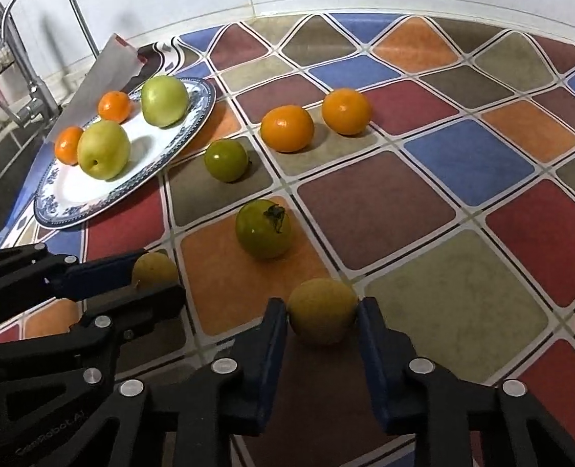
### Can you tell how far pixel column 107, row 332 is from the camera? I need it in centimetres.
Depth: 10.2 centimetres.

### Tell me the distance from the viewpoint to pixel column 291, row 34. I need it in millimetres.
The camera is 310 millimetres from pixel column 291, row 34.

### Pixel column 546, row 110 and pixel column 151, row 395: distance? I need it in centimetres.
Approximately 32.0 centimetres.

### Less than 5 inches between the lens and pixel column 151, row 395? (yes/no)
Yes.

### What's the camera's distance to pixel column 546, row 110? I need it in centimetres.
Depth: 18.8 centimetres.

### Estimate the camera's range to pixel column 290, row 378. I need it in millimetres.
I'd say 123 millimetres.

